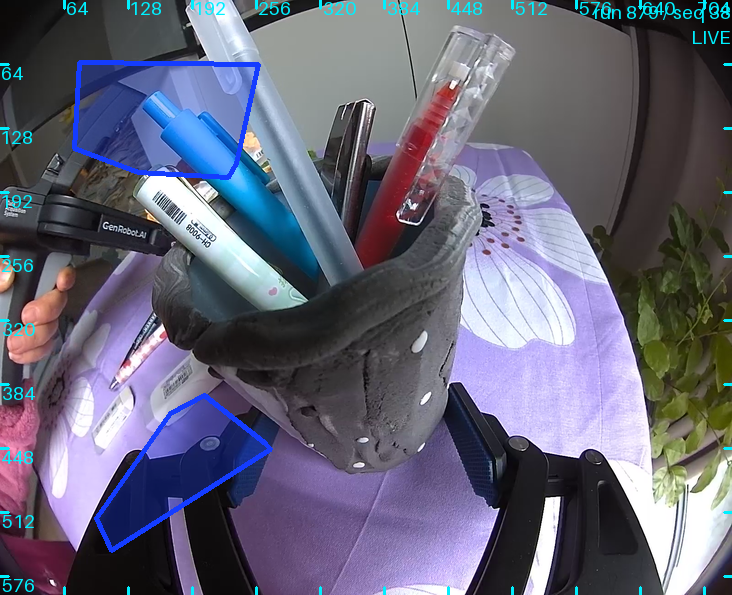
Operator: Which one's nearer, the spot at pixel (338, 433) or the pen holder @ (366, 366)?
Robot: the pen holder @ (366, 366)
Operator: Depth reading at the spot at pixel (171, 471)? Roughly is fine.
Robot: 0.06 m
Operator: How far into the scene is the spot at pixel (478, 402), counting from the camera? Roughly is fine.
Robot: 0.12 m
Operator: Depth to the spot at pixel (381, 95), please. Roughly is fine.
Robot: 0.46 m
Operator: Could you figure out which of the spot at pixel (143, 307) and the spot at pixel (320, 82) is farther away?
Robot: the spot at pixel (320, 82)
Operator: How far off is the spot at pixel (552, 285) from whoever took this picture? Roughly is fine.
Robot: 0.15 m
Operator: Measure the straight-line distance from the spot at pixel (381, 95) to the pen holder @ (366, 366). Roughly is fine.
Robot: 0.63 m
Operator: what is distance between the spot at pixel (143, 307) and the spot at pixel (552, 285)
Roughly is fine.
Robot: 0.35 m
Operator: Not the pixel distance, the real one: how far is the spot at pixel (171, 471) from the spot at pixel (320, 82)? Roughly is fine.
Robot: 0.67 m
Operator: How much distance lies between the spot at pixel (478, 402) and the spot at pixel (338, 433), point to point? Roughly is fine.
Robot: 0.08 m
